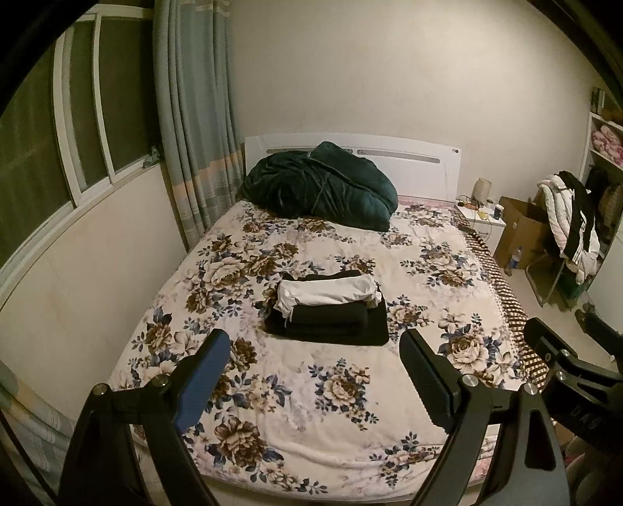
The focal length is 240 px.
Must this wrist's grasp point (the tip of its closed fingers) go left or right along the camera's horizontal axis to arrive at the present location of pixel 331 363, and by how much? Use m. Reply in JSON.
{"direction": "right", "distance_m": 0.077}

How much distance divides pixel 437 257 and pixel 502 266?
1.245 metres

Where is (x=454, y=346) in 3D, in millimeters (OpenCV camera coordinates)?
(528, 298, 701)

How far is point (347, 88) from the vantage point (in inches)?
54.31

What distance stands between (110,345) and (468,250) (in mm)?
1968

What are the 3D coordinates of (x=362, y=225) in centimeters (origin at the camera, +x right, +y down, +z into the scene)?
(30.5, -21.9, 129.6)

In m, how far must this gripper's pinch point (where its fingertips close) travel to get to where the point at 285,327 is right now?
0.661

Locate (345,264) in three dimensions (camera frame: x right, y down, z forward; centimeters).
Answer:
(17.0, 0.1, 107.5)

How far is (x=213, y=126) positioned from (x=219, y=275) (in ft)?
3.589

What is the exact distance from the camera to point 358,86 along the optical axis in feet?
4.444

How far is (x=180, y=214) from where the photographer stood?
1276mm

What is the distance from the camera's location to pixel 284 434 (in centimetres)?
54.5

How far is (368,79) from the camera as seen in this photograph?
51.55 inches

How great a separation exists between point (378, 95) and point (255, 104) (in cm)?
94.3

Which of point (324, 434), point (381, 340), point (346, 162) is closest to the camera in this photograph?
point (324, 434)

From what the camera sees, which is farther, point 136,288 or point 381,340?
point 136,288

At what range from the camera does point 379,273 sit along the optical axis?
102.3 cm

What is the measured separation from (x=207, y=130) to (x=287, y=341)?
1397 millimetres

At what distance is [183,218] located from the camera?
4.231 ft

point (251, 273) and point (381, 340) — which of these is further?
point (251, 273)

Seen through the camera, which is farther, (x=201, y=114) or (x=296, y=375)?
(x=201, y=114)

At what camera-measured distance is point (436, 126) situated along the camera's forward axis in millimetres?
1400

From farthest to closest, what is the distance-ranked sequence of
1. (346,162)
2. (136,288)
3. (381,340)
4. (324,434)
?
(346,162) > (136,288) > (381,340) > (324,434)

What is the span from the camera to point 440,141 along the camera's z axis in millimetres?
1459

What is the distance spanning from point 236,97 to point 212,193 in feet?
2.783

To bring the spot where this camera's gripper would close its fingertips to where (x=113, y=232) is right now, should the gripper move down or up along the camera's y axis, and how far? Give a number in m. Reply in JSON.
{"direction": "up", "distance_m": 0.186}

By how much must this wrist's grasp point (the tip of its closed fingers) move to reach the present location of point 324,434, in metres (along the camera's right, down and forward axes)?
(0.046, 0.443, 0.411)
